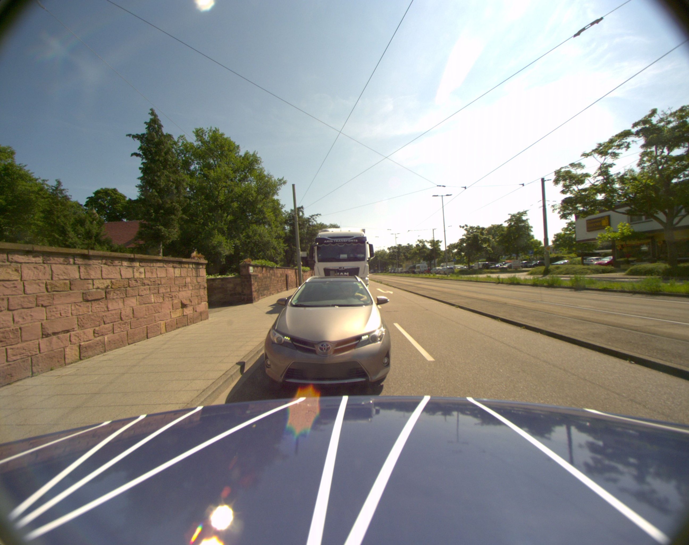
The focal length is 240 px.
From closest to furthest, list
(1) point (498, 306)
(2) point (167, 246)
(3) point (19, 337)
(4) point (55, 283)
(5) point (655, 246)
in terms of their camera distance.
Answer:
(3) point (19, 337) < (4) point (55, 283) < (1) point (498, 306) < (2) point (167, 246) < (5) point (655, 246)

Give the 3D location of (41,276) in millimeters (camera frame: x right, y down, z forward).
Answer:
(-4699, 17, 3738)

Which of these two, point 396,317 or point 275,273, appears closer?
point 396,317

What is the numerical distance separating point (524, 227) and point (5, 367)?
5036 centimetres

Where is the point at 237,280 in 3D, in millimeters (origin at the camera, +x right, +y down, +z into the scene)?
(-5772, 280, 12894)

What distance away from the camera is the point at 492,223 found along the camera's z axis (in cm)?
7626

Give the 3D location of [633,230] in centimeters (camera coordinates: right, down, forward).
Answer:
(2843, -445, 2391)

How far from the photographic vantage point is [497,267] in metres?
46.8

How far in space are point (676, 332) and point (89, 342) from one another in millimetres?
11620

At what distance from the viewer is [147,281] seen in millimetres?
5730

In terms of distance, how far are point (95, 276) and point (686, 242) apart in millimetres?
45764

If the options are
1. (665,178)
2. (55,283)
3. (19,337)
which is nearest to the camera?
(19,337)

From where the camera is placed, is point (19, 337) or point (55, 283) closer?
point (19, 337)

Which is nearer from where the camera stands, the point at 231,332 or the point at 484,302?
the point at 231,332

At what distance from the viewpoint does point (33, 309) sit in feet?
11.9

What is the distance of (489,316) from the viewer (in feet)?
25.7

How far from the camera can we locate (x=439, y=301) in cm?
1165

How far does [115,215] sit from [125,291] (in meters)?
68.2

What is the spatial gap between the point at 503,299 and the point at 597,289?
4.10 meters

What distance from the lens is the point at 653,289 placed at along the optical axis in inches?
349

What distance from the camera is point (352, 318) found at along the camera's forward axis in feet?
12.3

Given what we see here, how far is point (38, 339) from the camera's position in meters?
3.66

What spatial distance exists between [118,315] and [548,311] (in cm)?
1182
